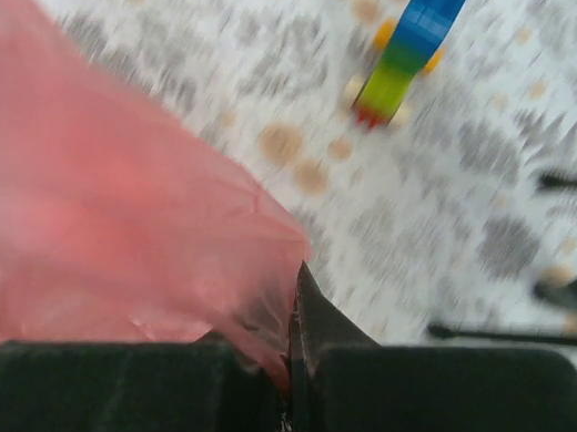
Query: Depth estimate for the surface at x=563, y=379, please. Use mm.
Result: 32 mm.
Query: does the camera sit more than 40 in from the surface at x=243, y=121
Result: No.
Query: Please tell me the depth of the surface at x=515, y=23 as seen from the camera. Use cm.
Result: 43 cm.
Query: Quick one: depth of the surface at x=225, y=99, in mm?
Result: 396 mm.
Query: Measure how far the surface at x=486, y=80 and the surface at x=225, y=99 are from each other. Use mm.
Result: 253 mm.
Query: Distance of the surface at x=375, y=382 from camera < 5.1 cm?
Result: Yes.
